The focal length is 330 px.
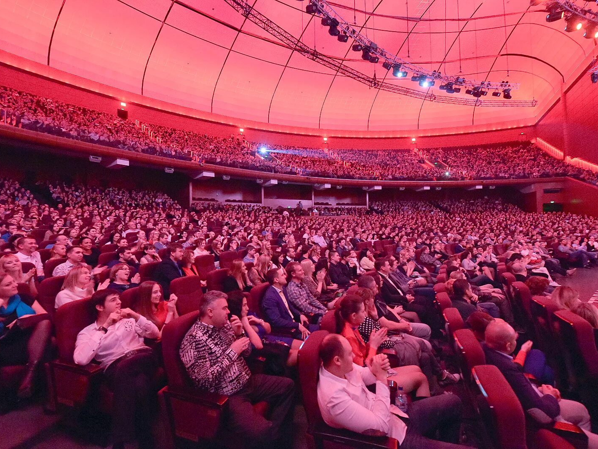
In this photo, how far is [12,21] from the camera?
38.0ft

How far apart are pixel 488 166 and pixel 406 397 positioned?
2187 cm

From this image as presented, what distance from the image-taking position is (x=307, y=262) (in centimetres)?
412

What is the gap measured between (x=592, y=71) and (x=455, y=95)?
383 inches

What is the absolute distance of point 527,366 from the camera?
2140 millimetres

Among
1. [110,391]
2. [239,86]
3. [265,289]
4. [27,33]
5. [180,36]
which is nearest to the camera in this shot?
[110,391]

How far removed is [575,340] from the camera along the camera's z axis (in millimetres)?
1856

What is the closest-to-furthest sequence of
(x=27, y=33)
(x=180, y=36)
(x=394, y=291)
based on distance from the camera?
(x=394, y=291)
(x=27, y=33)
(x=180, y=36)

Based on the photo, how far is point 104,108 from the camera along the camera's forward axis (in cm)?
1458

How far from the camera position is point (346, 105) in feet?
70.0

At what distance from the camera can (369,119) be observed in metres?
22.3

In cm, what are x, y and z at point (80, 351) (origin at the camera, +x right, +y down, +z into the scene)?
(-126, 73, 191)

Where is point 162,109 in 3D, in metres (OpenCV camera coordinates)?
(-6.76, -5.67, 16.40)

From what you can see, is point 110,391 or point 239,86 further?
point 239,86

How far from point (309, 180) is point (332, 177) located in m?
1.57

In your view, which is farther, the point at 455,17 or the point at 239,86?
the point at 239,86

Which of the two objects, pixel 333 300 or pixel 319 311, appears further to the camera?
pixel 333 300

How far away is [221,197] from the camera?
1761 centimetres

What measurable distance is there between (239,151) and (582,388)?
684 inches

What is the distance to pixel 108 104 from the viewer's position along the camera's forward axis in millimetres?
14711

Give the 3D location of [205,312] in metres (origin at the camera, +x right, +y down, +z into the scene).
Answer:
(-0.52, 0.49, 1.83)

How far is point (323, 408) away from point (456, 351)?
0.96 metres

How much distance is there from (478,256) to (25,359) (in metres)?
7.00
